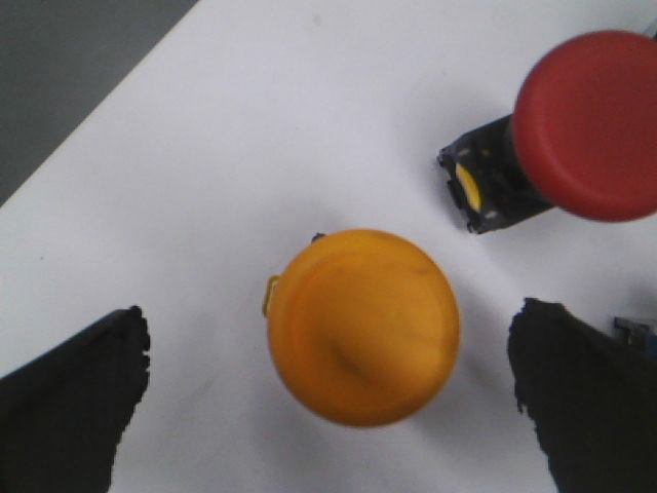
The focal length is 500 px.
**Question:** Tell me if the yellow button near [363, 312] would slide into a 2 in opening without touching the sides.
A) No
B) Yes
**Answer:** B

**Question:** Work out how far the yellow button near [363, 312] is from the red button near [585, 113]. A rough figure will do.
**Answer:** 2 in

